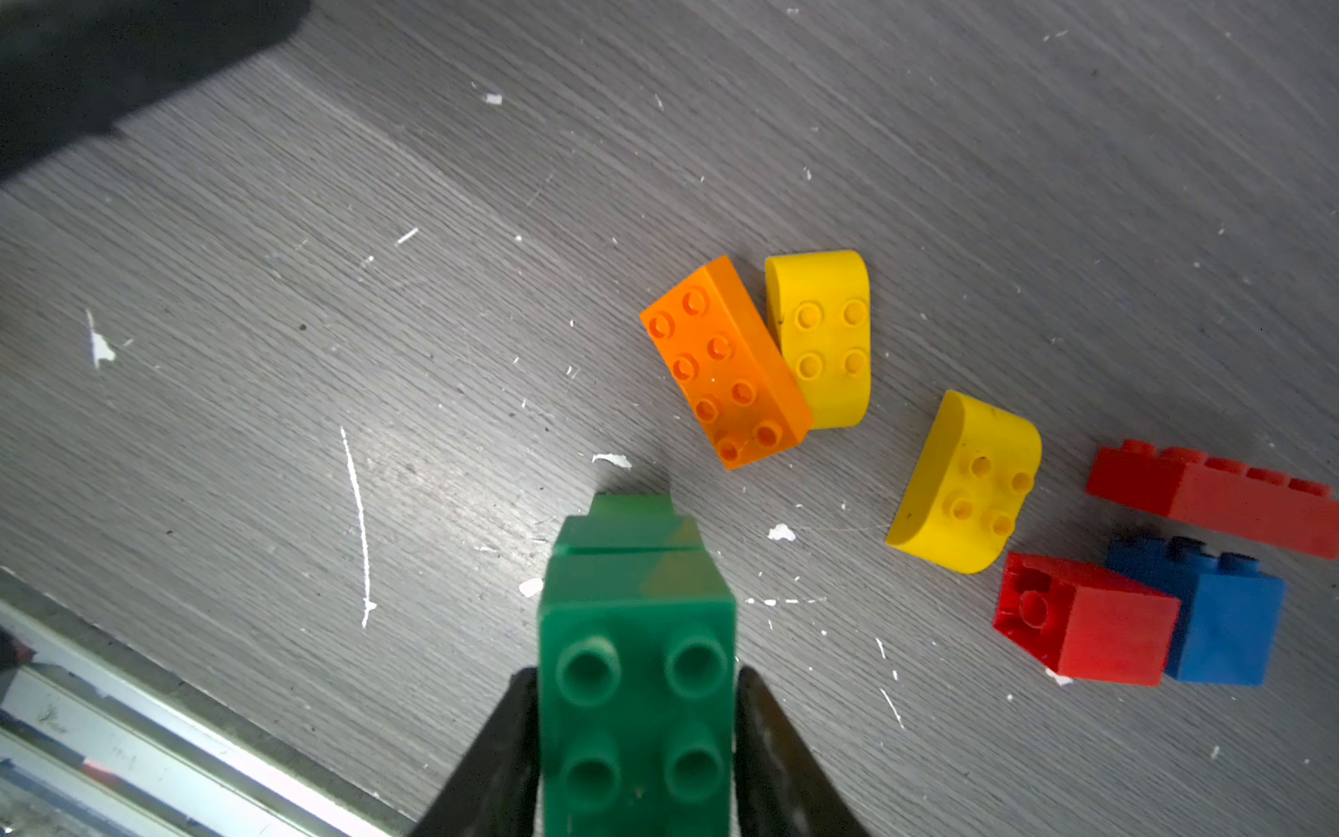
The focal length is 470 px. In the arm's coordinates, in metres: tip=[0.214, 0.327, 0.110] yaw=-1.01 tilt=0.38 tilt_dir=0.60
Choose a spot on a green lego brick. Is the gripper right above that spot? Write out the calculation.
Green lego brick: at (634, 612)
Spot straight below the gripper: (648, 690)
Gap right in the picture ≈ -0.002 m
Gap up in the picture ≈ 0.024 m
Picture right, in the arm's axes = (cos(yaw), sin(yaw)) = (cos(-1.01), sin(-1.01)) = (0.532, -0.847)
Picture up, in the arm's axes = (-sin(yaw), cos(yaw)) = (0.847, 0.532)
Move = gap right * picture right + gap up * picture up = -0.002 * (0.532, -0.847) + 0.024 * (0.847, 0.532) = (0.019, 0.014) m
Goal = tip + move = (0.214, 0.327) + (0.019, 0.014) = (0.233, 0.341) m
Distance to move = sqrt(0.019^2 + 0.014^2) = 0.024 m
Lined up (within 0.02 m)? 0.024 >= 0.02, so no
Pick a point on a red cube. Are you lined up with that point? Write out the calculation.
Red cube: at (1095, 623)
Spot straight below the gripper: (648, 690)
Gap right in the picture ≈ 0.158 m
Gap up in the picture ≈ -0.020 m (measured in the arm's xy plane; from this camera angle, the point appears above the landing spot)
Picture right, in the arm's axes = (cos(yaw), sin(yaw)) = (cos(-1.01), sin(-1.01)) = (0.532, -0.847)
Picture up, in the arm's axes = (-sin(yaw), cos(yaw)) = (0.847, 0.532)
Move = gap right * picture right + gap up * picture up = 0.158 * (0.532, -0.847) + (-0.020) * (0.847, 0.532) = (0.067, -0.144) m
Goal = tip + move = (0.214, 0.327) + (0.067, -0.144) = (0.281, 0.183) m
Distance to move = sqrt(0.067^2 + (-0.144)^2) = 0.159 m
Lined up (within 0.02 m)? 0.159 >= 0.02, so no
